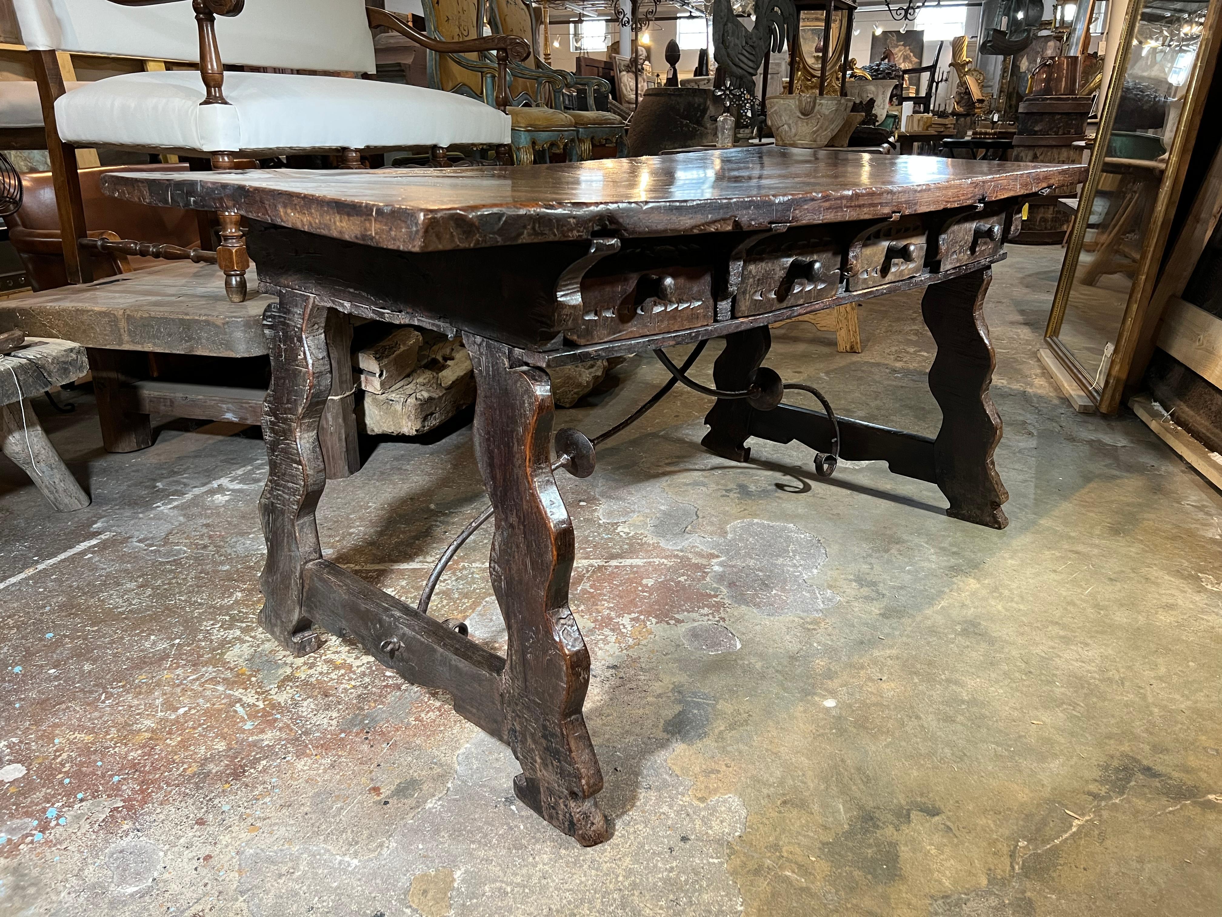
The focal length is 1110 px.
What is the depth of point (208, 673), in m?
1.944
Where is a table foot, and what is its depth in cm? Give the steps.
Location: (535, 596)
Endpoints: (495, 342), (579, 841)
Span in the image = √((579 − 495)² + (841 − 342)²) = 506 px
True span ≈ 69.6 cm
Distance from the camera = focal length × true span ÷ span in the image = 1110 × 69.6 ÷ 506 = 152.7 cm
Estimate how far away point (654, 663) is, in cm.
199.4
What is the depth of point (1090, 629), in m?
2.115
